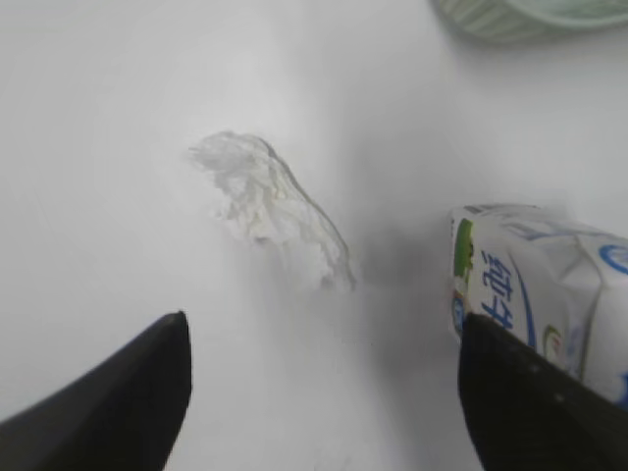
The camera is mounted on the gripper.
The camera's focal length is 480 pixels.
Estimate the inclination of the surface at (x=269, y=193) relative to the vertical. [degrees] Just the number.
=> 47
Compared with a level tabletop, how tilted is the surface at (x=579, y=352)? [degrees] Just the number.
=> 10
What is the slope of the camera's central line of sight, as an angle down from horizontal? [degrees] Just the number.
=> 77
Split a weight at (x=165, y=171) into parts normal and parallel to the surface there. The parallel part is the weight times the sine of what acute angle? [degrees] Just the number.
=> 0
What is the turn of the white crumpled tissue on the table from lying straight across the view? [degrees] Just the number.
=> 52
